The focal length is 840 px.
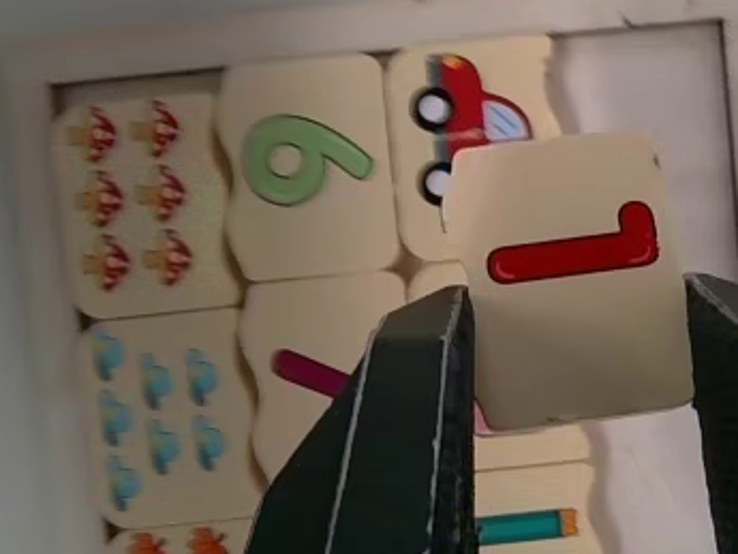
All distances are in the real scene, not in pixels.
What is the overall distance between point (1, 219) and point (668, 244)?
11.6 cm

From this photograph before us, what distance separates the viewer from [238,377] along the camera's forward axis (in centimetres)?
14.8

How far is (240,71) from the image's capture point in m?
0.146

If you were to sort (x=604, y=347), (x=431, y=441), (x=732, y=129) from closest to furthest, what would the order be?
(x=431, y=441) → (x=604, y=347) → (x=732, y=129)

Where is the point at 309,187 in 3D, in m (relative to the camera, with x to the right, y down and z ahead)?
(-0.010, -0.015, 0.144)

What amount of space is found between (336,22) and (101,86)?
42mm

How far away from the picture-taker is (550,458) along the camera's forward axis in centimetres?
14.2

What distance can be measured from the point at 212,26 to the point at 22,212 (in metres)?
0.046

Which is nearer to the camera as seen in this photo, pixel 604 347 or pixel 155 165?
pixel 604 347

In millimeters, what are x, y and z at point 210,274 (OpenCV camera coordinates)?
(-26, 0, 148)

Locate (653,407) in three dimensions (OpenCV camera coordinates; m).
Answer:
(0.032, 0.015, 0.093)

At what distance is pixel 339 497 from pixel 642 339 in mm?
44

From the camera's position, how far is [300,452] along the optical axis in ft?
0.236

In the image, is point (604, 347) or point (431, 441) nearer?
point (431, 441)

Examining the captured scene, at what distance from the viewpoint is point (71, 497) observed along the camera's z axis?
0.514ft

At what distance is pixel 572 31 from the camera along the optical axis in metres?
0.138

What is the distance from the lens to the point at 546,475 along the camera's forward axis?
143mm

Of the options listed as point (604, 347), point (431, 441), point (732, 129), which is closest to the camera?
point (431, 441)

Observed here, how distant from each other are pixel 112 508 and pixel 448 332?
0.309 feet

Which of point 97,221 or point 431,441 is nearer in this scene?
point 431,441

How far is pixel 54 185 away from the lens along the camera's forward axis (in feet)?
0.501

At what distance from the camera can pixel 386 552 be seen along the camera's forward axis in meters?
0.061
